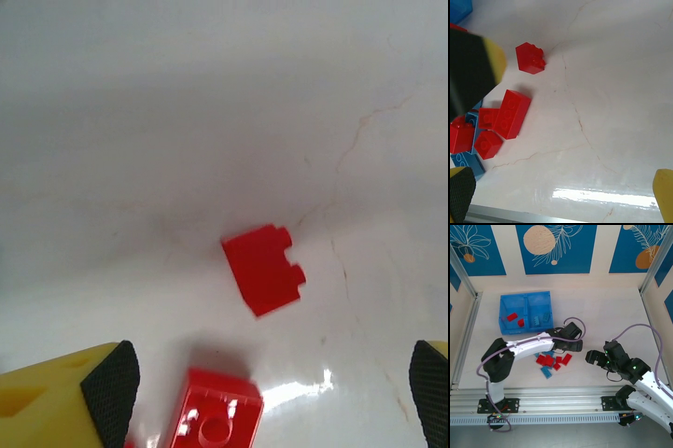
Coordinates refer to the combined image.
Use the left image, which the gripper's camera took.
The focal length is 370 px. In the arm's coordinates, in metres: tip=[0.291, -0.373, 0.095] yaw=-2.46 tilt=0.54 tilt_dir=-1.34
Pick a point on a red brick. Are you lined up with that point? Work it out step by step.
Red brick: at (215, 412)
Going straight down, the gripper lands at: (230, 306)
Offset right in the picture ≈ -0.009 m
Offset up in the picture ≈ -0.038 m
Picture right, in the arm's axes = (cos(yaw), sin(yaw)) = (cos(-2.46), sin(-2.46)) = (-0.777, -0.630)
Picture up, in the arm's axes = (-sin(yaw), cos(yaw)) = (0.630, -0.777)
Move = offset right × picture right + offset up × picture up = -0.009 × (-0.777, -0.630) + (-0.038) × (0.630, -0.777) = (-0.017, 0.035) m
New position = tip + move = (0.291, -0.373) + (-0.017, 0.035) = (0.274, -0.338) m
Distance to move = √((-0.017)² + 0.035²) = 0.039 m
Lined up (within 0.02 m)? 0.039 ≥ 0.02, so no
